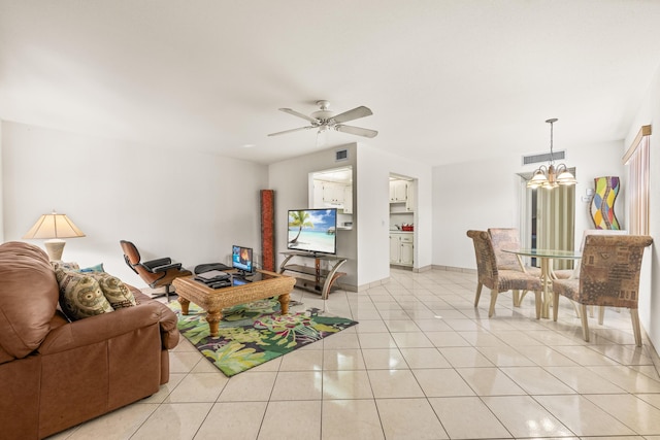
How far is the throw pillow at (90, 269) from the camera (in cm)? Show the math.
Opposite edges: (80, 269), (104, 267)
Actual size ≈ 27.8 cm
Size in the image = sqrt((104 - 80)^2 + (269 - 267)^2) = 24 px
Focal length ≈ 280 px
Depth = focal length * actual size / size in the image = 280 * 27.8 / 24 = 324.3 cm
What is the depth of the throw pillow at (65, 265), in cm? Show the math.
Opposite edges: (51, 264), (79, 266)
Actual size ≈ 27.9 cm
Size in the image = sqrt((79 - 51)^2 + (266 - 264)^2) = 28 px
Depth = focal length * actual size / size in the image = 280 * 27.9 / 28 = 279.0 cm
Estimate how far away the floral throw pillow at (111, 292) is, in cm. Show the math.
Opposite edges: (88, 273), (136, 305)
Actual size ≈ 37.4 cm
Size in the image = sqrt((136 - 88)^2 + (305 - 273)^2) = 58 px
Depth = focal length * actual size / size in the image = 280 * 37.4 / 58 = 180.6 cm
